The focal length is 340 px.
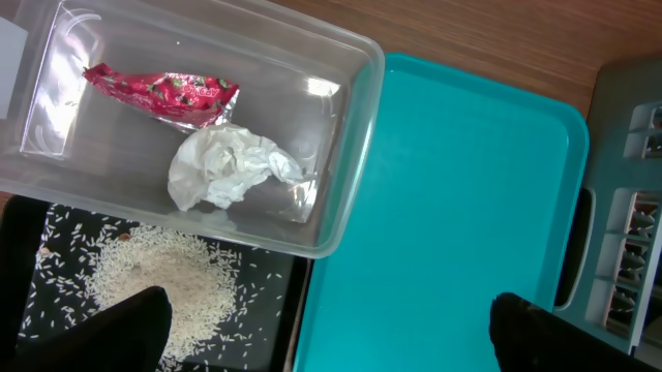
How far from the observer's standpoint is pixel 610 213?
1.232ft

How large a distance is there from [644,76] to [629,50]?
0.315 ft

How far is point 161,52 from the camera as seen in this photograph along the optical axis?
0.34 meters

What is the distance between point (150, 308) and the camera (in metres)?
0.09

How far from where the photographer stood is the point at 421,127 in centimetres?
39.1

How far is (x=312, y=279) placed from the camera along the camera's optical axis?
1.209ft

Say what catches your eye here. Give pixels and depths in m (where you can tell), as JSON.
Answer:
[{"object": "red wrapper", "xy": [159, 92], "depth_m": 0.312}, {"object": "crumpled napkin", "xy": [233, 164], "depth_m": 0.328}, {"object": "black tray", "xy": [258, 309], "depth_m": 0.365}, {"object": "clear tub", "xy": [345, 155]}]

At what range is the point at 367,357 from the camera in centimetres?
38.8

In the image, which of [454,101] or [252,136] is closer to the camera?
[252,136]

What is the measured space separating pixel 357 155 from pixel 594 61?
38.0 centimetres

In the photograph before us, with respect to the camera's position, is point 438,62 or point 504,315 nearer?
point 504,315

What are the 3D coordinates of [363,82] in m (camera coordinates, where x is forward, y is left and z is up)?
(0.304, -0.028, 0.095)

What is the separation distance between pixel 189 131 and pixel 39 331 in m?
0.25

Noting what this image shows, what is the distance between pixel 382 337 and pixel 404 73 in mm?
306

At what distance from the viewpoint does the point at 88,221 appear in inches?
13.14

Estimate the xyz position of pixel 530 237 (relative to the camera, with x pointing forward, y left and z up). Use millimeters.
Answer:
(419, -247, -63)

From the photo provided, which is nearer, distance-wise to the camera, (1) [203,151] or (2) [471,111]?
(1) [203,151]

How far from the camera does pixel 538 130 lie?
41.6 cm
